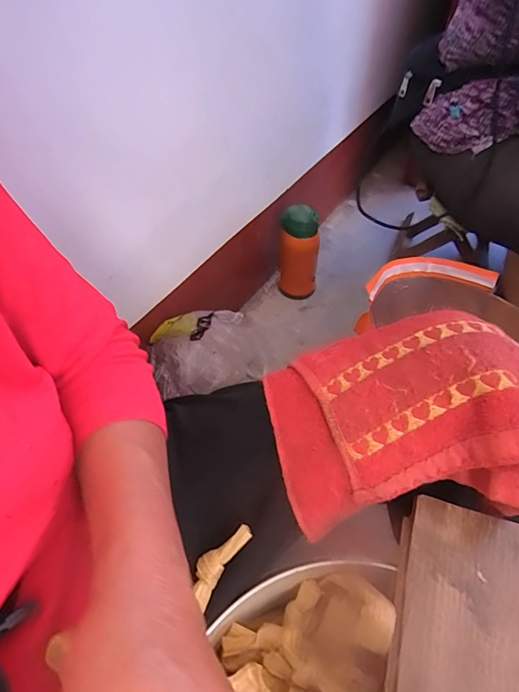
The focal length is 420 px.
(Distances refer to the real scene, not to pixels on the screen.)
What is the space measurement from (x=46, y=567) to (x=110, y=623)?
3.88 inches

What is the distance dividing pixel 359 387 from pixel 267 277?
2.235 ft

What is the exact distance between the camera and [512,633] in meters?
0.294

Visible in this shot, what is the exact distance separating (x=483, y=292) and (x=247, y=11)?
0.507 meters

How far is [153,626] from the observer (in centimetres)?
16.5

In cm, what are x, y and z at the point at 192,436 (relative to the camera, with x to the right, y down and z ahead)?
(-6.0, 8.1, 37.3)

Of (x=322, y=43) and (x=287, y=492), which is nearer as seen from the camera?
(x=287, y=492)

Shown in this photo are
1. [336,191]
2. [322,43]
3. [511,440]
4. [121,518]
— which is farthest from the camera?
[336,191]

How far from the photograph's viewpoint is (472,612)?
11.97 inches

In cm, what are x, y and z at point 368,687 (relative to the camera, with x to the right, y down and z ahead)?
(8.8, 27.6, 33.8)

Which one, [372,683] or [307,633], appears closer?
[372,683]

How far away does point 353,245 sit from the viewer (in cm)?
105.2

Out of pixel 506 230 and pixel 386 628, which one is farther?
pixel 506 230

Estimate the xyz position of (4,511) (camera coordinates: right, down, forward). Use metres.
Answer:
(-0.127, 0.082, 0.208)

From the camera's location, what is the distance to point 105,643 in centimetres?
15.8

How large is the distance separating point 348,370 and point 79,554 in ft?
0.719

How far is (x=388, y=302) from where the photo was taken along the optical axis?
0.642m

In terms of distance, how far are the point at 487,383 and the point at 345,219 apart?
0.901 meters

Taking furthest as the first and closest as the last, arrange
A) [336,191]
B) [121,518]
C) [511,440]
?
[336,191], [511,440], [121,518]

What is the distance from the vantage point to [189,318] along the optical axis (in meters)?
0.674

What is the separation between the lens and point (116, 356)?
30.1 centimetres

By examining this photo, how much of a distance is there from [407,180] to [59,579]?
3.943 ft

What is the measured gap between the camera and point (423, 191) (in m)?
0.760
